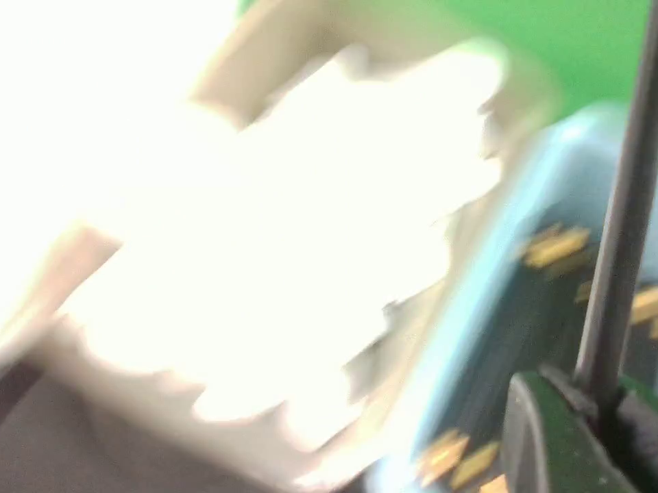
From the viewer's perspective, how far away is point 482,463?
16.09 inches

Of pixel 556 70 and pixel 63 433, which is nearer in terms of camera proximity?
pixel 63 433

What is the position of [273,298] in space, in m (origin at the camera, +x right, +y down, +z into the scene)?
(-0.036, 0.034, 0.402)

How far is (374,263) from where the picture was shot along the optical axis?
411 millimetres

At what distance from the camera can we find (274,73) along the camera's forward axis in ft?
1.559

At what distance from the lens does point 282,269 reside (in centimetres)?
40.6

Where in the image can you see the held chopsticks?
(630,206)

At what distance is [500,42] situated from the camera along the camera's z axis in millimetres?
471

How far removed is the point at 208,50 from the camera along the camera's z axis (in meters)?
0.539

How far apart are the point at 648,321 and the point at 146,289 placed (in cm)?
37.7

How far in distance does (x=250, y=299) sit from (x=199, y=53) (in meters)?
0.249

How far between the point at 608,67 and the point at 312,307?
0.281 metres

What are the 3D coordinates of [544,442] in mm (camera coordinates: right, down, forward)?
(31, 28, 88)

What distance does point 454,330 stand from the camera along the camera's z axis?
0.362 metres

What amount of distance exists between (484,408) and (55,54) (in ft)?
1.424

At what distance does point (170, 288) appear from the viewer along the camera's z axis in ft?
1.315

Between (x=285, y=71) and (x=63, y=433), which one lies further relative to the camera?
(x=285, y=71)

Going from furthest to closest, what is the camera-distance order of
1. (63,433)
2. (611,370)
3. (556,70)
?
(556,70) → (63,433) → (611,370)
